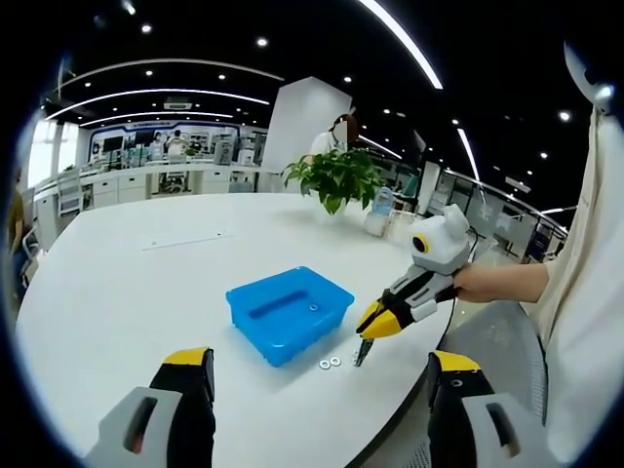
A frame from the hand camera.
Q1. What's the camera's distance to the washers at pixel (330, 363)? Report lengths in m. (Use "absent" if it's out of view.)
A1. 0.256 metres.

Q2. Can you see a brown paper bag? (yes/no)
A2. No.

